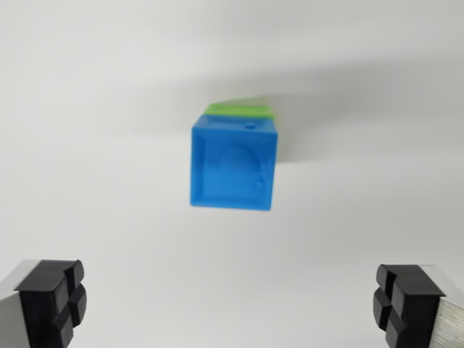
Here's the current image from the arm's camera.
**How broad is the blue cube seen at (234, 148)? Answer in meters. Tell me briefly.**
0.053m wide.

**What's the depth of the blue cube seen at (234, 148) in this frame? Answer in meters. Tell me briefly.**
The depth is 0.232m.

